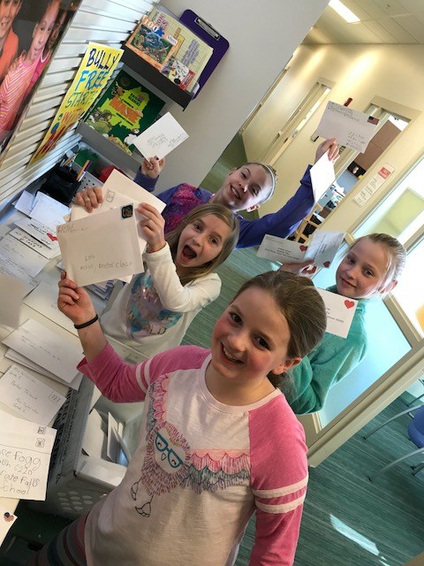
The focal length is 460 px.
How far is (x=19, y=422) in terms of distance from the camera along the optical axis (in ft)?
4.03

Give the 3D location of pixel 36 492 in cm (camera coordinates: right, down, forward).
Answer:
(-42, 50, 111)

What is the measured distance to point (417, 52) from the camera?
658cm

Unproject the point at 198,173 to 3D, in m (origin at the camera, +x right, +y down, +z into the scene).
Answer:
(-0.10, -0.82, 3.48)

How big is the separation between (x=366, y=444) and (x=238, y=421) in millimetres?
4176

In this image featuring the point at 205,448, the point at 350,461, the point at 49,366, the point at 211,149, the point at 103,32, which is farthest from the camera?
the point at 350,461

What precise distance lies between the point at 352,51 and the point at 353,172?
2596 mm

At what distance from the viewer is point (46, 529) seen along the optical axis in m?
1.92

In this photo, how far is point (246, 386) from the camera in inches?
41.9

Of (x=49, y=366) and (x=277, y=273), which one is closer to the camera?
(x=277, y=273)

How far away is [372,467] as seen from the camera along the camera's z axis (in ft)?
14.3

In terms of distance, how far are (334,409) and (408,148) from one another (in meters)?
3.79

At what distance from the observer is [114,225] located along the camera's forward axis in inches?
47.6

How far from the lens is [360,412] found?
10.7ft

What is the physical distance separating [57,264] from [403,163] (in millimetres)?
5203

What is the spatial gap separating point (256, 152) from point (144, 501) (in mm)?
12477

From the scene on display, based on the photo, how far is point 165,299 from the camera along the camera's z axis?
1573 mm

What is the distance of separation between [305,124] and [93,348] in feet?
30.4

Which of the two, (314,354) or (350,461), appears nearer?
(314,354)

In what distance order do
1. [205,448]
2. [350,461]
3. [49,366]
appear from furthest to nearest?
[350,461] → [49,366] → [205,448]

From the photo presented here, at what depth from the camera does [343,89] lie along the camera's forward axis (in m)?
8.72

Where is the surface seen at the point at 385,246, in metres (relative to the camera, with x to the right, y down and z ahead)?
(0.75, -0.16, 2.00)

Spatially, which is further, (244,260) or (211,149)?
(244,260)
